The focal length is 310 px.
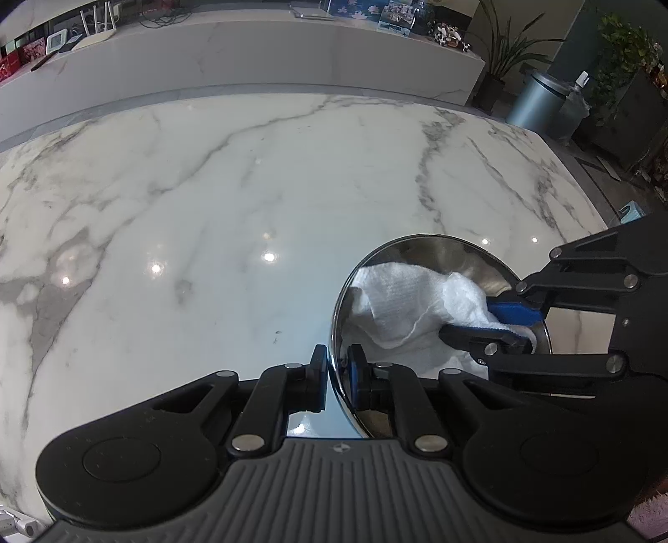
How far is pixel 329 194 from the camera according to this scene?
0.273 metres

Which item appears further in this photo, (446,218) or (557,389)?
(446,218)

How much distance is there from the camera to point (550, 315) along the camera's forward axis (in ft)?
0.853

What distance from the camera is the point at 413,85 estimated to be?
1.265 meters

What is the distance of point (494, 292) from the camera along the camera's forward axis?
0.597ft

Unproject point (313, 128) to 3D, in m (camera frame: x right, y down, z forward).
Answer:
(-0.031, -0.170, 0.324)

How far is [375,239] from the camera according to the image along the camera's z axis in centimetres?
25.7

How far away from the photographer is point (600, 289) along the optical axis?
3.88 inches

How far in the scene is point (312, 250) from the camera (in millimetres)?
238

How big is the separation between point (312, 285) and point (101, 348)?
0.529ft

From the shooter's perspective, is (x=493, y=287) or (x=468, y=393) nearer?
(x=468, y=393)

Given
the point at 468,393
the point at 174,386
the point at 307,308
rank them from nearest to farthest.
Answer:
the point at 468,393
the point at 174,386
the point at 307,308

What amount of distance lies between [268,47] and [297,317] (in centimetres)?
123.8

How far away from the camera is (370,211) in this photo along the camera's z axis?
0.272 m

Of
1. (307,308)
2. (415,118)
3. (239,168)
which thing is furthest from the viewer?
(415,118)

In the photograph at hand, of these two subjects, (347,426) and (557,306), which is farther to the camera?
(347,426)

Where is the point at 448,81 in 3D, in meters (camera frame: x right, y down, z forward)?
(0.541, -0.981, 1.263)

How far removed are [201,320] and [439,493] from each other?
184 mm

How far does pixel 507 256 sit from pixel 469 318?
0.562 ft

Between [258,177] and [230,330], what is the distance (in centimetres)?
14.6

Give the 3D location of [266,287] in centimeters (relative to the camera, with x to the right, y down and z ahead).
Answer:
(-5.1, 0.7, 21.4)

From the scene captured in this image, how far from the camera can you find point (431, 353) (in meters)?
0.164
